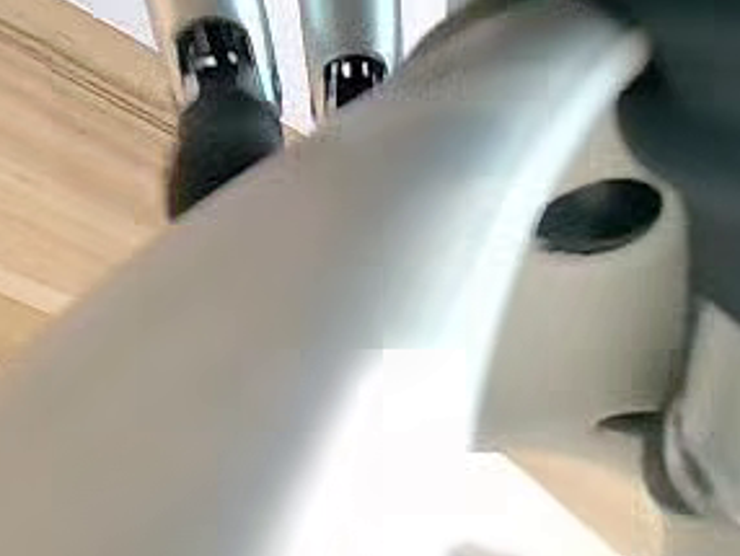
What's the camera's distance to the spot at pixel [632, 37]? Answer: The spot at pixel [632, 37] sits about 2.3 inches away.
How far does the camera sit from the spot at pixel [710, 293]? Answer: Maybe 2.5 inches.
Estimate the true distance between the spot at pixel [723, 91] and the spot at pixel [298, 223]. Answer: 1.3 inches
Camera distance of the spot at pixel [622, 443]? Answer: Roughly 3.6 inches.
